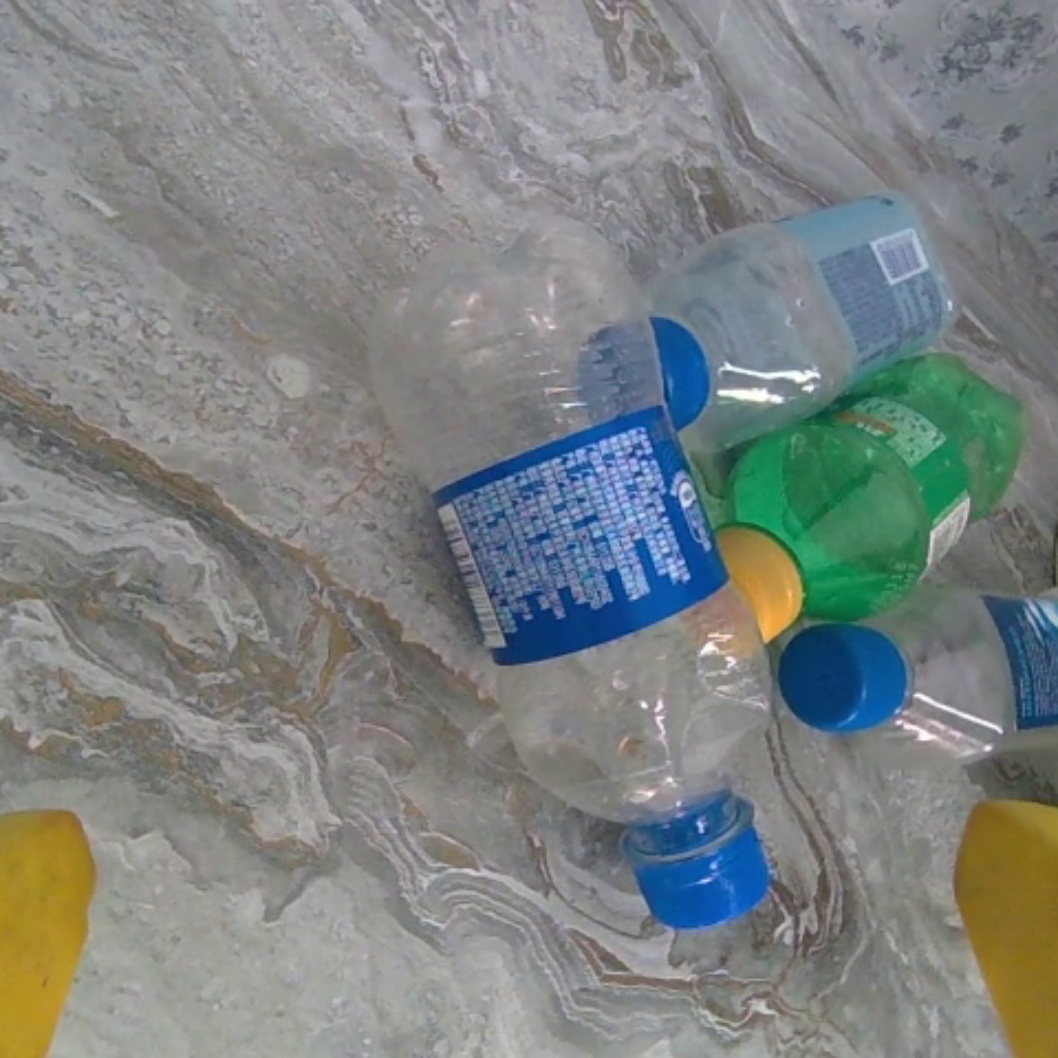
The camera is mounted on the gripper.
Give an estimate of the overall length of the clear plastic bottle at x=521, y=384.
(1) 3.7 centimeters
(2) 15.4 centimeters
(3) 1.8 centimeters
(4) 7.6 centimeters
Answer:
(2)
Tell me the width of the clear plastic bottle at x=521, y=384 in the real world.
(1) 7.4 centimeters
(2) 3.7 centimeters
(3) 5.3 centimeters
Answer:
(3)
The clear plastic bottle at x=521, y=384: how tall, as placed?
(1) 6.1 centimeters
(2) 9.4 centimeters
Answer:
(1)
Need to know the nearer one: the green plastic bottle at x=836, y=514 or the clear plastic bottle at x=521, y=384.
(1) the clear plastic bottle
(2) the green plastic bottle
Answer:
(1)
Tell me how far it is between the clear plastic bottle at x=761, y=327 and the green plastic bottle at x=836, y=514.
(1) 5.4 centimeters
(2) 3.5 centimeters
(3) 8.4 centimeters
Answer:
(1)
